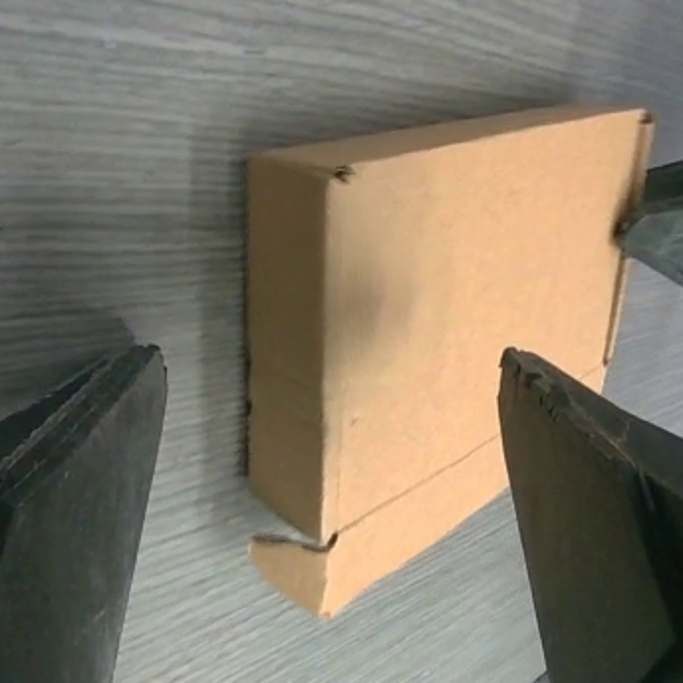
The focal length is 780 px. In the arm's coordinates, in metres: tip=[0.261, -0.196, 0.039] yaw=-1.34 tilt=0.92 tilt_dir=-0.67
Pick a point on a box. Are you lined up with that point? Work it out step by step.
Box: at (411, 253)
Where the gripper would land if it went straight down: (304, 351)
Error right in the image ≈ 0.025 m
Error up in the image ≈ 0.016 m
Image right, in the arm's axes = (cos(yaw), sin(yaw)) = (cos(-1.34), sin(-1.34)) = (0.229, -0.973)
Image up, in the arm's axes = (-sin(yaw), cos(yaw)) = (0.973, 0.229)
Move = error right · image right + error up · image up = 0.025 · (0.229, -0.973) + 0.016 · (0.973, 0.229) = (0.021, -0.021) m
New position = tip + move = (0.261, -0.196) + (0.021, -0.021) = (0.282, -0.217) m
Distance to move = √(0.021² + (-0.021)²) = 0.030 m
Lined up (within 0.02 m)? 0.030 ≥ 0.02, so no
